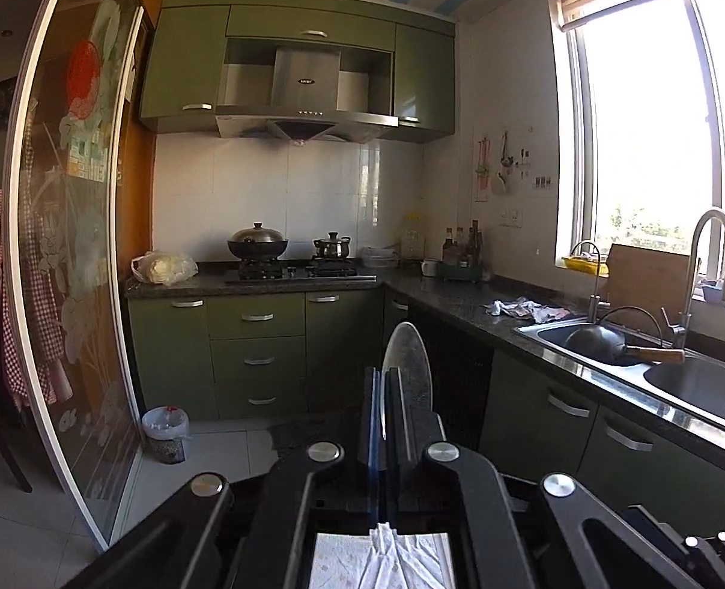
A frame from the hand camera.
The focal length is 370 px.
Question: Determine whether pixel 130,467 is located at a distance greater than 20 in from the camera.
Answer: Yes.

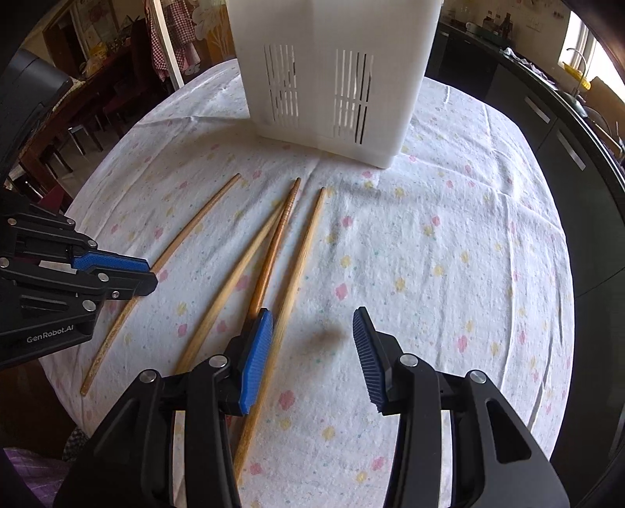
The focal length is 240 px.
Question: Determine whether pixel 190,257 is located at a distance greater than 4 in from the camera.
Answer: Yes.

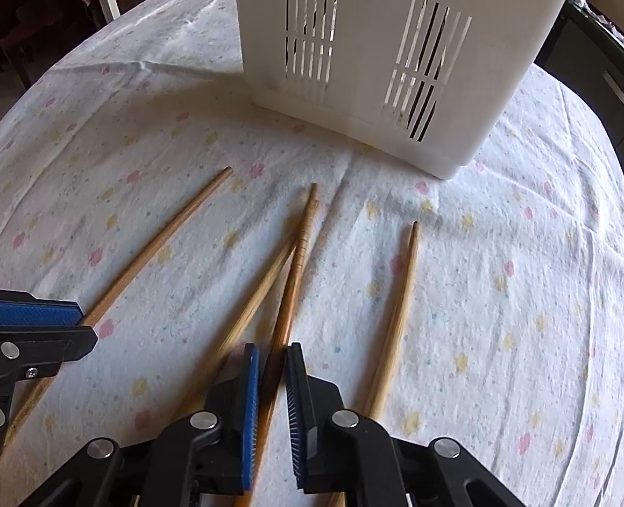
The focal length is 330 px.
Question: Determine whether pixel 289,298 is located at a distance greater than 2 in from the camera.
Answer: Yes.

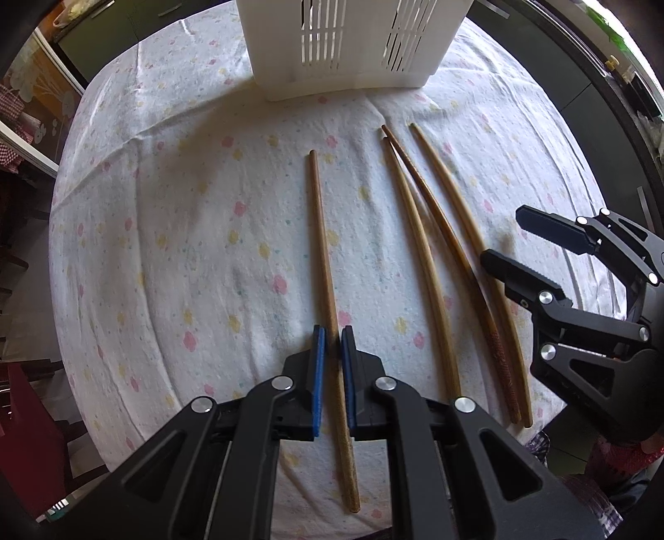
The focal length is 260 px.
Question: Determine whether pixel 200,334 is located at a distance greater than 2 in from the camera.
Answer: Yes.

